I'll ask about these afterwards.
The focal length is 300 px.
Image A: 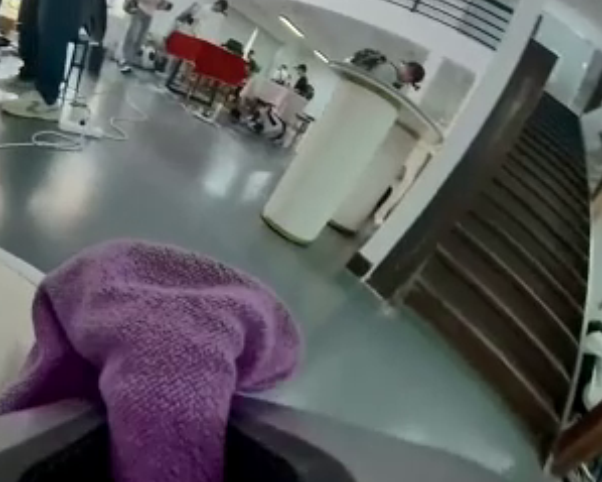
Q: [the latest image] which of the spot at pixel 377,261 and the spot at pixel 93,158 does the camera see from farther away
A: the spot at pixel 377,261
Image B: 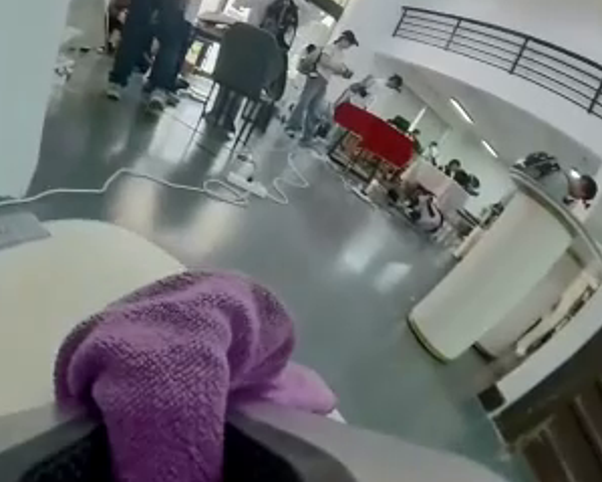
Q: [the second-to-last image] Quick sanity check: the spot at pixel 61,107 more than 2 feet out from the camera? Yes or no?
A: yes
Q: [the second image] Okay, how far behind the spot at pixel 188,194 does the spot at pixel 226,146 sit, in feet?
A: roughly 3.1 feet
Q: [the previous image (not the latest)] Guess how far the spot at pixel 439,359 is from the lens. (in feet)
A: roughly 4.5 feet
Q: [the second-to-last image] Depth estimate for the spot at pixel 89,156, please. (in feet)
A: roughly 3.5 feet
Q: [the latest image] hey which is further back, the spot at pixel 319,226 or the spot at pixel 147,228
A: the spot at pixel 319,226
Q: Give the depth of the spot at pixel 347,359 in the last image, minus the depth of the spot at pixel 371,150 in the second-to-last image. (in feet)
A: -1.2 feet
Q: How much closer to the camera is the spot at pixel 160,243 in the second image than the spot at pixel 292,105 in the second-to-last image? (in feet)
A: 10.1 feet
